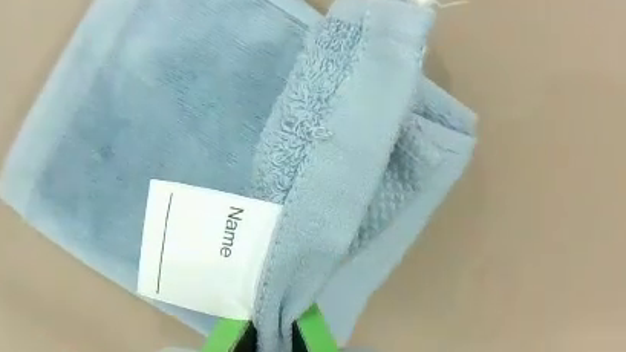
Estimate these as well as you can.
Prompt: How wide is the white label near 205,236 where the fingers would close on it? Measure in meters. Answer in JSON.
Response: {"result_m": 0.028}

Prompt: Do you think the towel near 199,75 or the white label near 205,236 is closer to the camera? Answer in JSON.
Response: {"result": "white label"}

